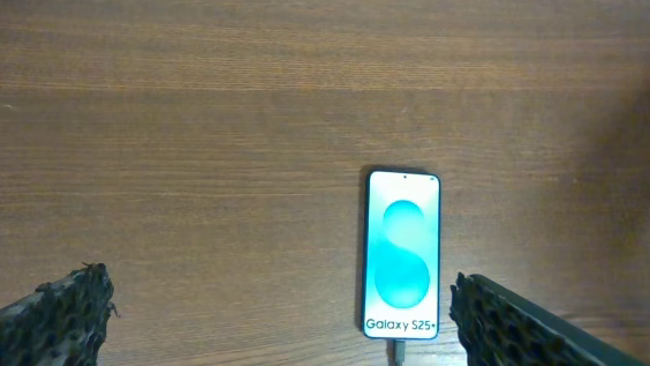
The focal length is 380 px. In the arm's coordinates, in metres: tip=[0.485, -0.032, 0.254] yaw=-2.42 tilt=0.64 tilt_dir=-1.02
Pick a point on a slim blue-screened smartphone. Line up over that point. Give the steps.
Slim blue-screened smartphone: pixel (405, 192)
Going straight down, the gripper lands at: (250, 243)
Gap right in the picture ≈ 0.151 m
Gap up in the picture ≈ 0.051 m
Picture right, in the arm's axes = (cos(yaw), sin(yaw)) = (cos(-2.42), sin(-2.42)) = (-0.751, -0.661)
Picture up, in the arm's axes = (-sin(yaw), cos(yaw)) = (0.661, -0.751)
Move = gap right · picture right + gap up · picture up = 0.151 · (-0.751, -0.661) + 0.051 · (0.661, -0.751) = (-0.080, -0.138) m
Target = tip + move = (0.485, -0.032) + (-0.080, -0.138) = (0.405, -0.170) m
Length of the move = √((-0.080)² + (-0.138)²) = 0.160 m
Lined up before moving (within 0.02 m)? 0.160 ≥ 0.02, so no
